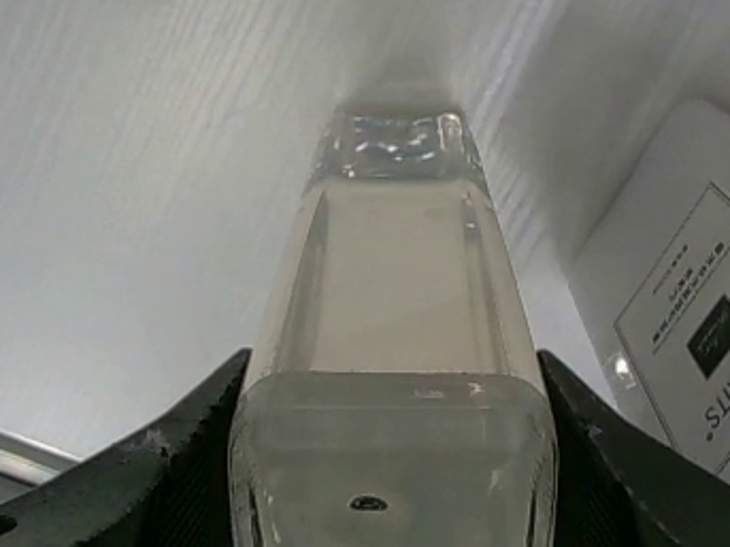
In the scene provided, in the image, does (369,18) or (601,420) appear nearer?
(601,420)

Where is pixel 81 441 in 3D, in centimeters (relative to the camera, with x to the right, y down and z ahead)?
(-10.4, 6.2, 31.5)

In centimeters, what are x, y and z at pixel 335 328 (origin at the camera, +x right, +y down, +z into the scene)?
(-0.4, 0.8, 12.2)

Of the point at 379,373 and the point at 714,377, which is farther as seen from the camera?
the point at 714,377

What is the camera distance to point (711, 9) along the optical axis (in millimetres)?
238

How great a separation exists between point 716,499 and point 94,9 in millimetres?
222

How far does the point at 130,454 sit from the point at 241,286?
188 millimetres

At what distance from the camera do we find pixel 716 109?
23.5 cm

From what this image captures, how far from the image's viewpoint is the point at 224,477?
11.0cm

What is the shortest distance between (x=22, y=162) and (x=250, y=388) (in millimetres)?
187

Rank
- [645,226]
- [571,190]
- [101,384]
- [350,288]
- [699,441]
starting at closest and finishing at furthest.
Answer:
[350,288]
[699,441]
[645,226]
[571,190]
[101,384]

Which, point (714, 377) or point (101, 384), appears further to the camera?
point (101, 384)

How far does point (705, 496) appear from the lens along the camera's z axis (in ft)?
0.275

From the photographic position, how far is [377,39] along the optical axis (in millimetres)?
247

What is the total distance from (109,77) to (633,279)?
0.541 feet

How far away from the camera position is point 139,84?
0.255 metres

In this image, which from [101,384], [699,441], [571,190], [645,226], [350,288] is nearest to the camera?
[350,288]

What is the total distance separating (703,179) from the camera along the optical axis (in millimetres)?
211

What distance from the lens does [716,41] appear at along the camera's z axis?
242 mm

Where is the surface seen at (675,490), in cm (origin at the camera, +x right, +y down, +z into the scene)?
(3.2, 2.2, 8.5)

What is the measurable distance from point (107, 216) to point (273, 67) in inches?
2.93

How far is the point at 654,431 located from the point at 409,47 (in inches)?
5.16

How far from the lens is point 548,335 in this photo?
0.949 feet
